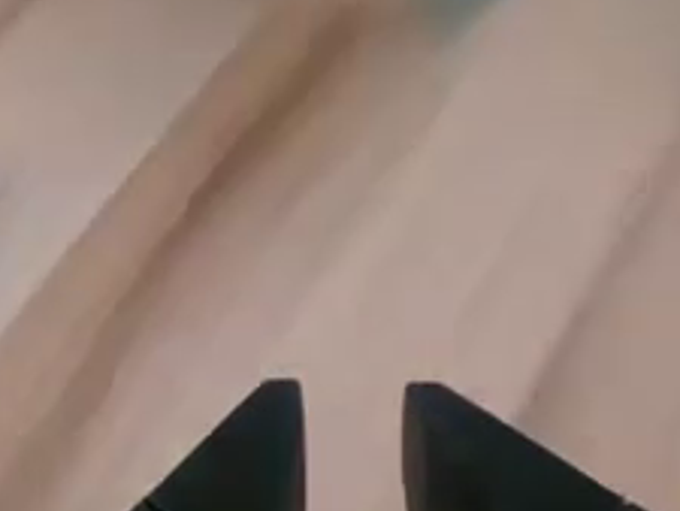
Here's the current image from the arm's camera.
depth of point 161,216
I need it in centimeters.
About 20.4 centimeters
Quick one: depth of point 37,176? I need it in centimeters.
About 20.2 centimeters
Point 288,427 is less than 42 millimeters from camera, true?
Nope
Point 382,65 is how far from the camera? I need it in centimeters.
About 22.8 centimeters
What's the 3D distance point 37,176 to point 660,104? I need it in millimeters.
About 145 millimeters
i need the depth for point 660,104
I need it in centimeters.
About 23.8 centimeters
